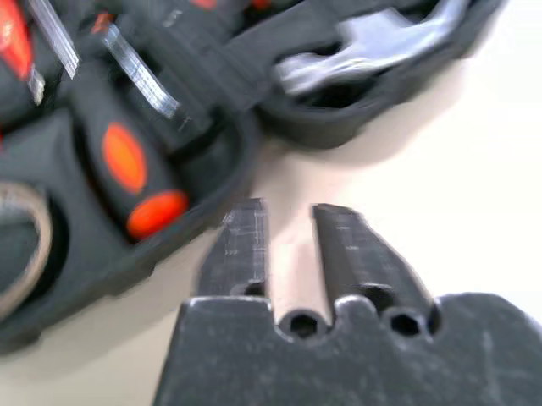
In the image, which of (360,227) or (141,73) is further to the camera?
(141,73)

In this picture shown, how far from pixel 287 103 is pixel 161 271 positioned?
86 mm

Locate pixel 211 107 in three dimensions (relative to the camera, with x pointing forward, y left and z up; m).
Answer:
(0.141, 0.024, 0.039)

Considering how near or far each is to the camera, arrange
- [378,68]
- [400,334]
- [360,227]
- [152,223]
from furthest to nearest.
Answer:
[378,68] > [152,223] > [360,227] > [400,334]

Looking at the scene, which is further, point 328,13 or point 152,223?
point 328,13

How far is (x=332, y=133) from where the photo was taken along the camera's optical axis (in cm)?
13.7

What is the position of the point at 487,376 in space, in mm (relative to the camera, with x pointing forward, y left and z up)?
(47, -31, -25)

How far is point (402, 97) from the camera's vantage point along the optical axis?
153mm

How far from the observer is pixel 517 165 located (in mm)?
140

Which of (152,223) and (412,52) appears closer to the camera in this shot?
(152,223)

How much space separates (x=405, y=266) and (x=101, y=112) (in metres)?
0.134

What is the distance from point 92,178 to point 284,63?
95mm

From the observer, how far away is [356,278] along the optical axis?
70 millimetres

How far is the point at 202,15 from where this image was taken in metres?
0.171

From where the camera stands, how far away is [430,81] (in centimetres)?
16.6

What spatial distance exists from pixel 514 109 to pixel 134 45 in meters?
0.185

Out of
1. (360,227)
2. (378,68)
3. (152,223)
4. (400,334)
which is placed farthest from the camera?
(378,68)

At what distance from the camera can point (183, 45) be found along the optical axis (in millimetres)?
159

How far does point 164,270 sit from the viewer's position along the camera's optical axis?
0.429 feet

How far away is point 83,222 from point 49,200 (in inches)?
0.72

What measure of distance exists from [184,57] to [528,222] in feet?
0.526

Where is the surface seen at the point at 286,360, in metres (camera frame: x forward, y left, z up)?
(0.051, -0.003, -0.025)

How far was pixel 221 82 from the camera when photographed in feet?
0.475
